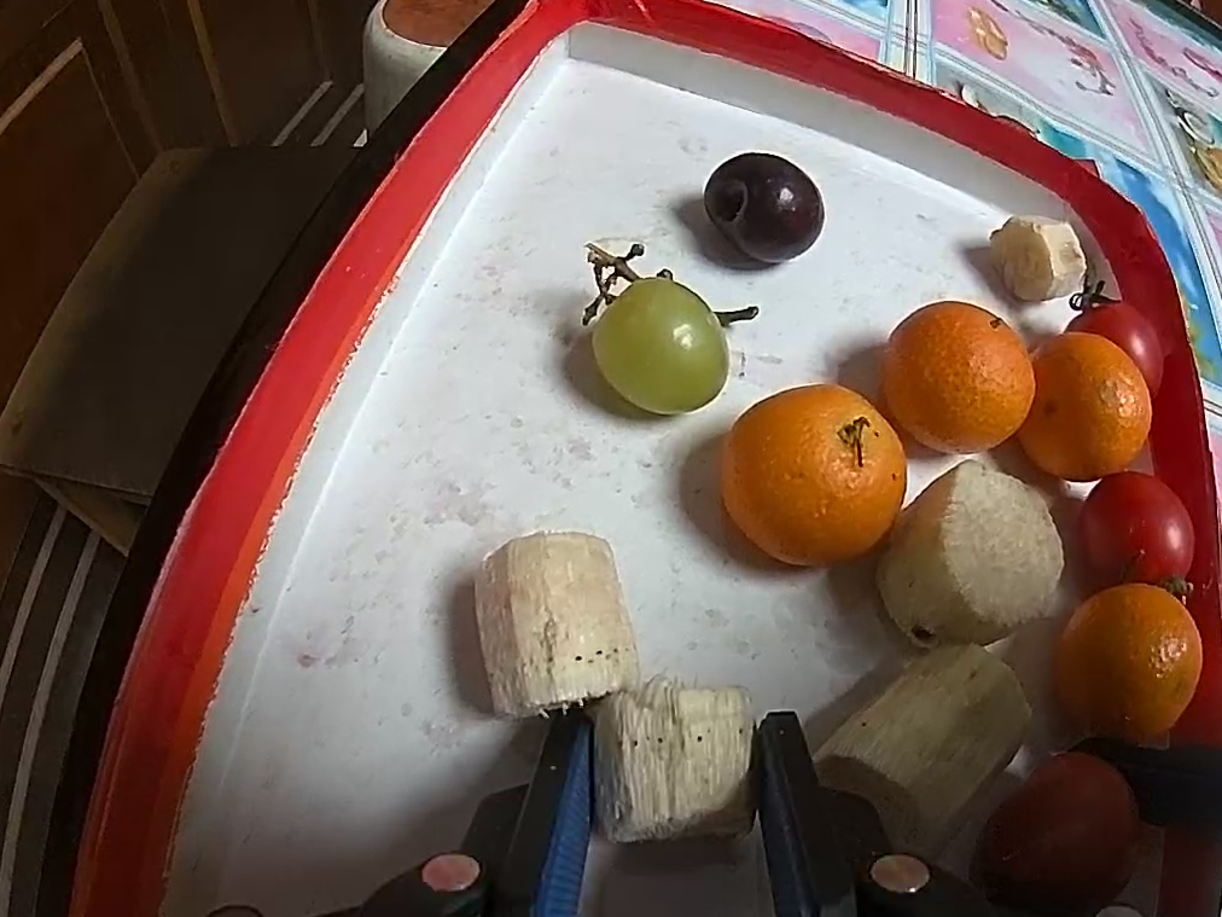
Quick one: in the image, is the dark plum-coloured fruit at (x=761, y=204) down or up from the small pale cut chunk?
Up.
In this wrist-camera image, is the small pale cut chunk farther from the camera than the dark plum-coloured fruit at (x=761, y=204) or closer to it?
Closer.
width of the small pale cut chunk less than 1 centimeter?
No.
